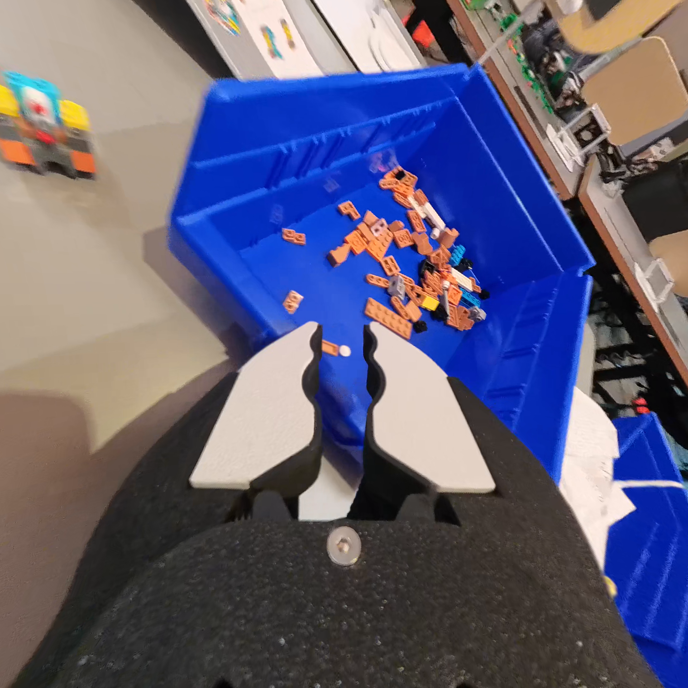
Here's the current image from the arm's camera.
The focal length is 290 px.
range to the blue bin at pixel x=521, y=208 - 28.5 centimeters
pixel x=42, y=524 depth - 11.5 centimeters
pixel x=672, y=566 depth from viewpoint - 43.3 centimeters
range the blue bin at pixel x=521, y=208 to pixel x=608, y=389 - 303.9 centimeters
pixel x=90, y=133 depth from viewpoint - 16.1 centimeters
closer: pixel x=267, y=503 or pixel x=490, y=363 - Pixel x=267, y=503
